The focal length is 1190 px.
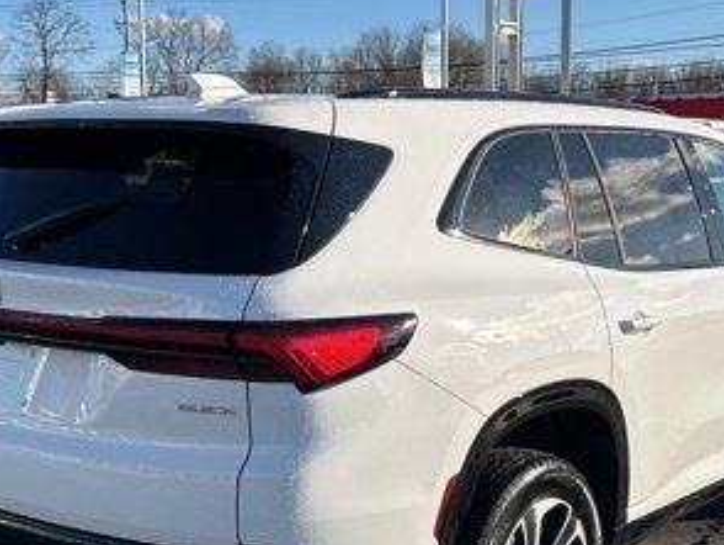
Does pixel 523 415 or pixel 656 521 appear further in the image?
pixel 656 521

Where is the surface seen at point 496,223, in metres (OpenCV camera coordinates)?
(0.38, -0.14, 3.38)

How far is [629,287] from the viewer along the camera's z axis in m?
3.76

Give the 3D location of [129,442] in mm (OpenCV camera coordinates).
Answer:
(-559, 410, 2851)

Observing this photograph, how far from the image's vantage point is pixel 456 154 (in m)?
3.32

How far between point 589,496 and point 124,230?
162 cm

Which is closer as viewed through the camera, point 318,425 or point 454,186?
point 318,425

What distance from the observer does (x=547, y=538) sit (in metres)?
3.50

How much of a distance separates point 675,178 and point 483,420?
5.50 ft

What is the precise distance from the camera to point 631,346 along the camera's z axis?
146 inches

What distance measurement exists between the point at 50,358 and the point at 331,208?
0.82 m

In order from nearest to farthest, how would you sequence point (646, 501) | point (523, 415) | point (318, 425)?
point (318, 425), point (523, 415), point (646, 501)

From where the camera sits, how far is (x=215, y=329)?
107 inches

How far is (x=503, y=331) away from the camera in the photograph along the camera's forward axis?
10.4 ft

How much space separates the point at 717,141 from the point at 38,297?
290cm

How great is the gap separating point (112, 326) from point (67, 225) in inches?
17.5

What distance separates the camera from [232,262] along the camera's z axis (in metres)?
2.83

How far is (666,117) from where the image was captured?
4602 mm

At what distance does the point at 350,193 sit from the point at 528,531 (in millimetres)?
1142

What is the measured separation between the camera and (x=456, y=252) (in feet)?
10.4

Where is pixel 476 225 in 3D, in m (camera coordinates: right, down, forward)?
(0.32, -0.13, 3.30)

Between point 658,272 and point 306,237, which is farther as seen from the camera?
point 658,272

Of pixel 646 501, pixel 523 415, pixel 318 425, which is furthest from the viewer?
pixel 646 501
